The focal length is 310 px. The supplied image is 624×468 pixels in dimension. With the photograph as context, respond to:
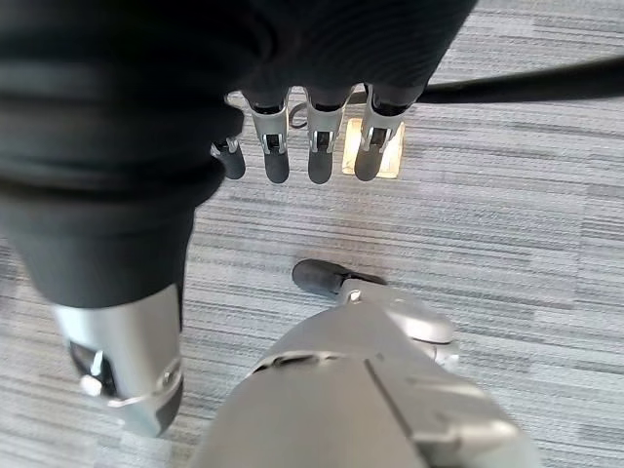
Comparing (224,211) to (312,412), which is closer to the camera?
(312,412)

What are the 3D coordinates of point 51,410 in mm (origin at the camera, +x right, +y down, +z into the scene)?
(-521, 344, 648)

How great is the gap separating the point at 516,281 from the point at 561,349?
140 mm

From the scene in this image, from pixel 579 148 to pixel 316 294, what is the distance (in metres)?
0.521

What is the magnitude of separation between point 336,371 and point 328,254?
46.2 cm

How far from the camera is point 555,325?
53.5cm

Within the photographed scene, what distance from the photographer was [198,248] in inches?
23.44

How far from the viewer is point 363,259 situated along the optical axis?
22.27 inches

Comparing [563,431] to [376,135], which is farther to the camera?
[563,431]

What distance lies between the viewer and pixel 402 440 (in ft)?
0.255

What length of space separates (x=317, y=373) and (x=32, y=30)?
111mm

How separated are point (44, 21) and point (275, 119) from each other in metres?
0.114

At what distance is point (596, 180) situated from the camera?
0.523 m

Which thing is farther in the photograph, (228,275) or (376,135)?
(228,275)

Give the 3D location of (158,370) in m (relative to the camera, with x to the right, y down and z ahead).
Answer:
(-0.031, 0.027, 0.068)

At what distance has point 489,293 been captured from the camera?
54.6cm

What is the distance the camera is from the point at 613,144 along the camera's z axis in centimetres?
52.0

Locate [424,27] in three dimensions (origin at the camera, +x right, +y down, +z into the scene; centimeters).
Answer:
(2.6, -4.6, 6.4)

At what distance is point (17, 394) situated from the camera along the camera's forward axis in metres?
0.662

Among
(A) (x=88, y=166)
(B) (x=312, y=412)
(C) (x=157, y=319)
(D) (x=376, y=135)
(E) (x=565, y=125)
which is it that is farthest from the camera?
(E) (x=565, y=125)

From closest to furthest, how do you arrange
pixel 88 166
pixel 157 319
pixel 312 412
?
pixel 88 166 → pixel 157 319 → pixel 312 412

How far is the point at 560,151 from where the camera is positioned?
53.0 centimetres

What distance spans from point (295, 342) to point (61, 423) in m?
0.768
